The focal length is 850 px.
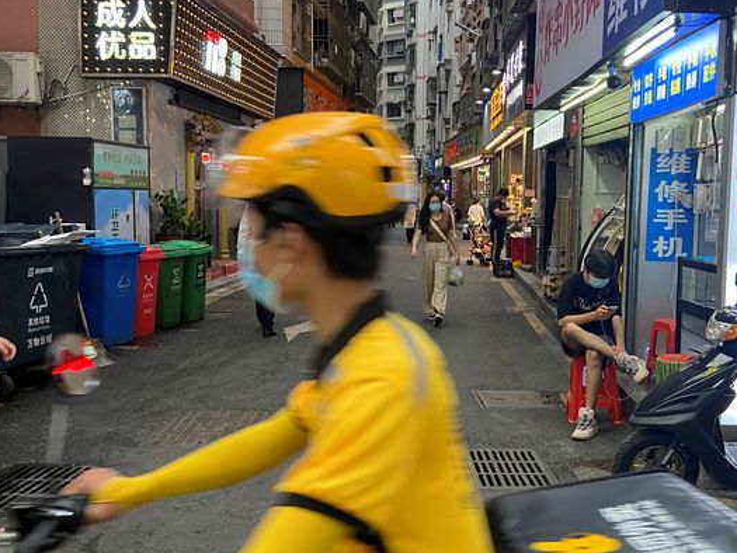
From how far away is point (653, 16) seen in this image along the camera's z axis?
248 inches

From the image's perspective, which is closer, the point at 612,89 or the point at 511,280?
the point at 612,89

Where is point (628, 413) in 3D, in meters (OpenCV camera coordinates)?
(2.22, 1.17, 7.09)

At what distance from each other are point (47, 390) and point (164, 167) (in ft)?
29.9

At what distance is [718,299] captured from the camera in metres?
6.00

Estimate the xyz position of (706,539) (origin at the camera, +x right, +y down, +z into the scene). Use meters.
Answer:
(0.68, 0.53, 1.66)

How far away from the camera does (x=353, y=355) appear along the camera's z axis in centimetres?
138

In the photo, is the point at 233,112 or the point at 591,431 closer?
the point at 591,431

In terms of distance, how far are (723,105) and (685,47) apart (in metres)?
1.26

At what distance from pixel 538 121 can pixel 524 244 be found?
291cm

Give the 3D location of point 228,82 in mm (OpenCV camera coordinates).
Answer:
(-3088, -4306, 19183)

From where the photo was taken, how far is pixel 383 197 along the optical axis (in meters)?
1.43

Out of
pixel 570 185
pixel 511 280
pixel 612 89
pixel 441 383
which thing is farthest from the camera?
pixel 511 280

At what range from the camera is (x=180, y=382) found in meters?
8.39

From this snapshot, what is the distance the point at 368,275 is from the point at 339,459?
0.38 metres

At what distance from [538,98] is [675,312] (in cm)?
787

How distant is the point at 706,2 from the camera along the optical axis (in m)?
5.63

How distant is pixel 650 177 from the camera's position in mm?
8470

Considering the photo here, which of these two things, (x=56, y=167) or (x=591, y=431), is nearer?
(x=591, y=431)

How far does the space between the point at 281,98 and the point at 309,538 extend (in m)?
27.6

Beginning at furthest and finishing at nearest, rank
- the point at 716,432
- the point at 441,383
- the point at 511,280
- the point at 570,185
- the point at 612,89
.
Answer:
the point at 511,280
the point at 570,185
the point at 612,89
the point at 716,432
the point at 441,383

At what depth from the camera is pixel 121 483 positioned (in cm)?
179

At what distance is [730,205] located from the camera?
5.84 meters
